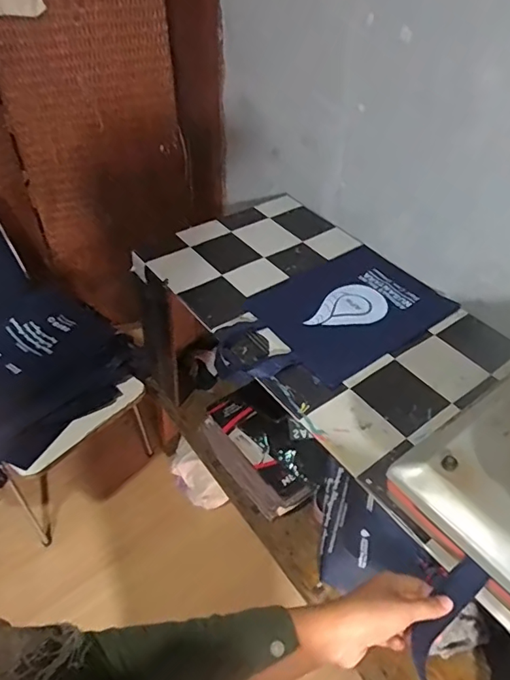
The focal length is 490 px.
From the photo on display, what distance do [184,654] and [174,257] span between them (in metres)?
0.950

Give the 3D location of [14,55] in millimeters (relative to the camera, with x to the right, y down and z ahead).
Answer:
(-705, -833, 1443)

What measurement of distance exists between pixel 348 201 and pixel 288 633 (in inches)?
47.93

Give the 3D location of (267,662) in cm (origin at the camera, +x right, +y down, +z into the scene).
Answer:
(1.0, 27.2, 41.7)

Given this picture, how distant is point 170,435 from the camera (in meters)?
1.635

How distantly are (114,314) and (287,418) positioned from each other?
99.3cm

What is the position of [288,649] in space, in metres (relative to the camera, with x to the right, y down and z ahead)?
(0.028, 0.265, 0.423)

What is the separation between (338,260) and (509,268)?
39.5 cm

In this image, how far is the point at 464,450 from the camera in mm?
591

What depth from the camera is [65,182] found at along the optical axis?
5.581 ft

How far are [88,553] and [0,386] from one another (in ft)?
2.004

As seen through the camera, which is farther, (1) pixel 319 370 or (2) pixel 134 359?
(2) pixel 134 359

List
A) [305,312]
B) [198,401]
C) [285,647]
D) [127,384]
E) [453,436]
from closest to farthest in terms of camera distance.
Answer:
[285,647] → [453,436] → [305,312] → [127,384] → [198,401]

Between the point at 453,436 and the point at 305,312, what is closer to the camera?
the point at 453,436

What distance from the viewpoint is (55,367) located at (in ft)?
4.424

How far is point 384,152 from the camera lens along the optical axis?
50.50 inches

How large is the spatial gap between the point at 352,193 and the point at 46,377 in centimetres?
99.1

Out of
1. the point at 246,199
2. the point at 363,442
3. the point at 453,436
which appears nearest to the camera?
the point at 453,436

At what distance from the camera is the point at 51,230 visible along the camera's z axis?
1.779 metres

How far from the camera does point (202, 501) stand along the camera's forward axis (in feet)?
5.261

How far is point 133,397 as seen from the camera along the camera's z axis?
1.360 m

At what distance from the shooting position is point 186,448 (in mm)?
1655

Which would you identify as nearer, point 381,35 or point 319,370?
point 319,370
